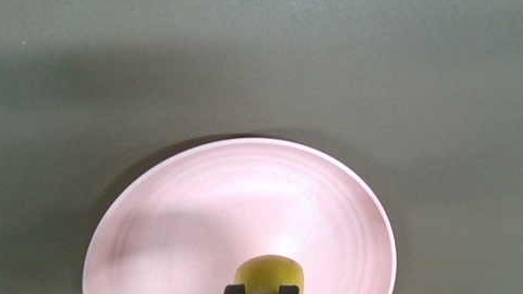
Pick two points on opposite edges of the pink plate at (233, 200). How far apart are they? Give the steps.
Real span ~ 18.7 cm
Opposite edges: (88, 250), (392, 241)
Span in pixels = sqrt((392 - 88)**2 + (250 - 241)**2) = 304 px
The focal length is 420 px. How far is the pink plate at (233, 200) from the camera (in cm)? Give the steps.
Depth = focal length * real span / span in pixels = 420 * 18.7 / 304 = 25.8 cm
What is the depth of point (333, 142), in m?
0.271
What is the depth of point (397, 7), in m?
0.254
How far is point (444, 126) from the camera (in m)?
0.283
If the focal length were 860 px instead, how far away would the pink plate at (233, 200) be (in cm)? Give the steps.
Depth = focal length * real span / span in pixels = 860 * 18.7 / 304 = 52.9 cm
